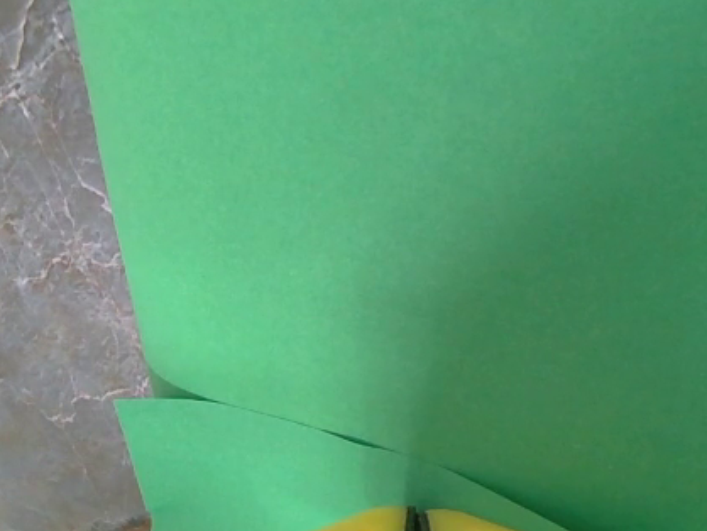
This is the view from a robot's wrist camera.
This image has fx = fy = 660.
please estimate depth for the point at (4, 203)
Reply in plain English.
The point at (4, 203) sits about 13.4 centimetres away.
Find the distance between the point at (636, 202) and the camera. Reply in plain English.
Approximately 6.1 centimetres.
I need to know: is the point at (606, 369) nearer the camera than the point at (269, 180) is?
Yes
